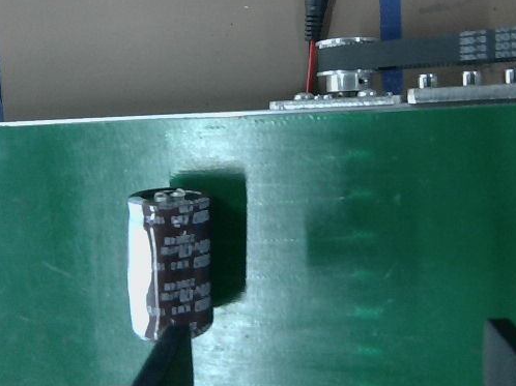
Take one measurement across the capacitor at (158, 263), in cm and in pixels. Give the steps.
Real size ≈ 3.1 cm
Edges: (129, 265), (210, 262)
Size in pixels = √((210 - 129)² + (265 - 262)²) = 81 px
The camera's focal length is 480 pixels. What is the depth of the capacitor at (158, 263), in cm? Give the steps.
Depth = focal length · real size / size in pixels = 480 · 3.1 / 81 = 18.4 cm
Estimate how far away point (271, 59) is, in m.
0.246
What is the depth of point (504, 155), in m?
0.161
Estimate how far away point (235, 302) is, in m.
0.195
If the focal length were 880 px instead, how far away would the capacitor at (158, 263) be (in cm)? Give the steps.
Depth = focal length · real size / size in pixels = 880 · 3.1 / 81 = 33.7 cm
